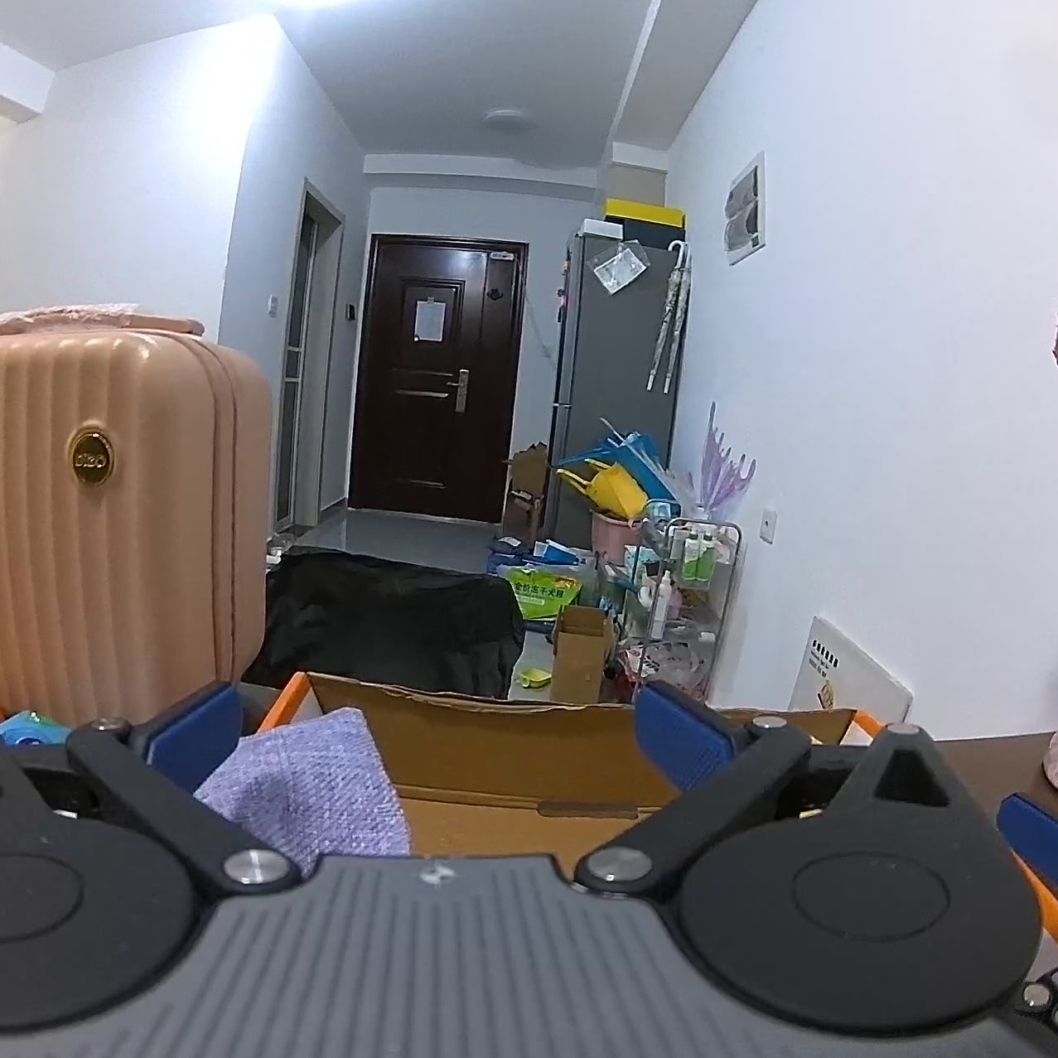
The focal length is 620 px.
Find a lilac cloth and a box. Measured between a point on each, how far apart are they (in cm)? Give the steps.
Lilac cloth: pixel (311, 790), depth ~ 15.9 cm
Box: pixel (583, 637), depth ~ 196.9 cm
Difference across the image ~ 56.7 cm
Depth difference = 196.9 - 15.9 = 181.0 cm
Straight-line distance = sqrt(difference across the image**2 + depth difference**2) = sqrt(56.7**2 + 181.0**2) = 189.7 cm
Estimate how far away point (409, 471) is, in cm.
468.3
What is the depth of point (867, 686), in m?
0.947
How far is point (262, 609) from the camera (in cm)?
40.6
